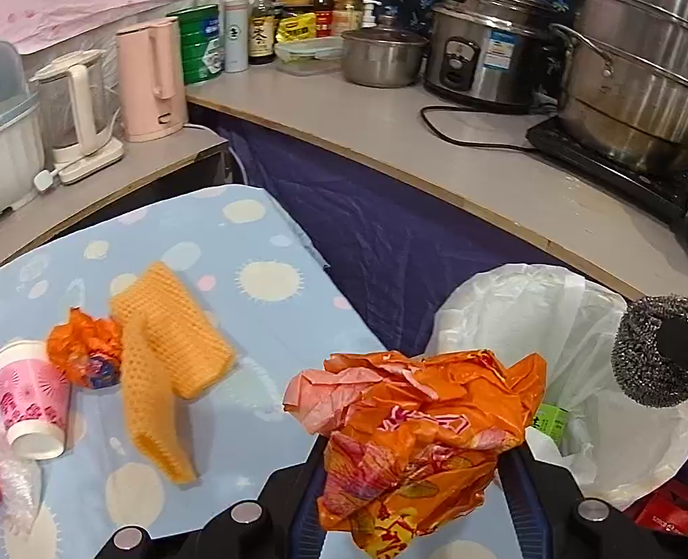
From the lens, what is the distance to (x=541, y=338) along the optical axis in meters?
0.436

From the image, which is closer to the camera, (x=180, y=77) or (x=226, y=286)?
(x=226, y=286)

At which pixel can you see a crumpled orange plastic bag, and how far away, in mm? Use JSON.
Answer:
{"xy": [416, 425], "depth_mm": 87}

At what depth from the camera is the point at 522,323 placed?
42.7cm

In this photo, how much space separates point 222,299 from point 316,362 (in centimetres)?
11.6

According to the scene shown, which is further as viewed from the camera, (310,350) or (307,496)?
(310,350)

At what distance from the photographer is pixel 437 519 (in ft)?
0.308

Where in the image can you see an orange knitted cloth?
[164,357]

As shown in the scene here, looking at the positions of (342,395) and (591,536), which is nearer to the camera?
(591,536)

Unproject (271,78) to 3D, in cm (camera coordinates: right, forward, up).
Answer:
(-18.0, 86.9, 45.5)

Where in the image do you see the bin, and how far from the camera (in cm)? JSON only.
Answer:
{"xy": [552, 316], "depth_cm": 41.6}

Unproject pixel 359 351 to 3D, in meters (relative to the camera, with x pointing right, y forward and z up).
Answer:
(0.013, 0.362, -0.063)

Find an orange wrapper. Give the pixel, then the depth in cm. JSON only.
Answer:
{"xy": [82, 350], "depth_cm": 28.3}

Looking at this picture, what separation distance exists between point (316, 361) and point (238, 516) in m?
0.279

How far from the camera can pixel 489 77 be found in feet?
2.284

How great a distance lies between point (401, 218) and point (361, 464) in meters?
0.614

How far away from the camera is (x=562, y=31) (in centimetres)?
47.1

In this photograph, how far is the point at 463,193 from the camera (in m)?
0.493

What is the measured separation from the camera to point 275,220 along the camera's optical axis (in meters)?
0.506

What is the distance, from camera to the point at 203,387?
0.312 meters

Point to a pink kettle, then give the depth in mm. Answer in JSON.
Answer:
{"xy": [150, 78], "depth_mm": 685}

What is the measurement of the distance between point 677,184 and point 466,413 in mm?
674

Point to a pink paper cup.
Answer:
(31,398)
